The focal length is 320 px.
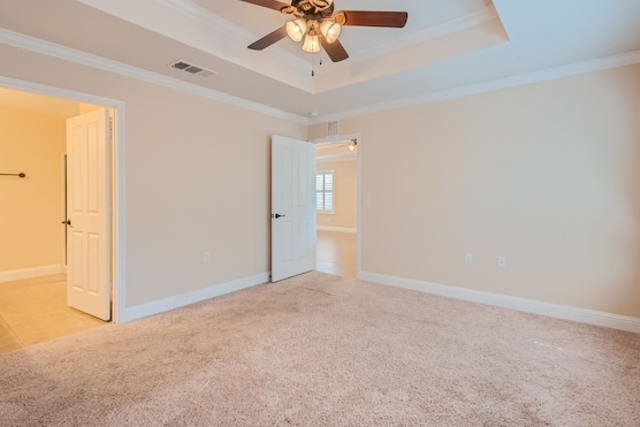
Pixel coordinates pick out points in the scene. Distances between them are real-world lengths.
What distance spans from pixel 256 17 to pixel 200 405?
2.98 meters

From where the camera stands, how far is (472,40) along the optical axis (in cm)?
277

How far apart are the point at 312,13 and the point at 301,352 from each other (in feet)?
8.36

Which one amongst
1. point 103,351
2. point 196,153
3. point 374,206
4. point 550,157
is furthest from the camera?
point 374,206

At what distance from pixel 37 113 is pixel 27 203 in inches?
55.9

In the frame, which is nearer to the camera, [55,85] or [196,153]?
[55,85]

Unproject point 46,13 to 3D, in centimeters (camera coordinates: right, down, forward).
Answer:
(-190, -140, 224)

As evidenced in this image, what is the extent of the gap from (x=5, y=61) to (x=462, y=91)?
4.35 meters

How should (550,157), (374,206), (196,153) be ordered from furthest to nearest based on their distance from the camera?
(374,206) > (196,153) > (550,157)

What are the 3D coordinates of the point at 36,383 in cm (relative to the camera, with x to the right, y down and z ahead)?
(-188, 113, 225)

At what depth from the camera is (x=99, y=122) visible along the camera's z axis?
327 cm

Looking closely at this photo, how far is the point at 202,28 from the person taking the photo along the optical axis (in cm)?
277

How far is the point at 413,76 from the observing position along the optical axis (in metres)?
3.37

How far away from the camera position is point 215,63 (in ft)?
10.1

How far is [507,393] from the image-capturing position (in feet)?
6.72

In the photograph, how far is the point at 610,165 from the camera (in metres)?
2.94

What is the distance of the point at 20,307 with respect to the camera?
378cm

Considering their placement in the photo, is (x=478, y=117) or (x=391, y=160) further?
(x=391, y=160)

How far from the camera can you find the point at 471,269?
12.5 ft

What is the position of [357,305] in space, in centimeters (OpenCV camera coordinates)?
(43, 105, 370)

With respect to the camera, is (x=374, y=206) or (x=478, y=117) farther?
(x=374, y=206)

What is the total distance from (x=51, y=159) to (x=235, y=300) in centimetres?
414

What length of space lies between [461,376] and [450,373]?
7cm
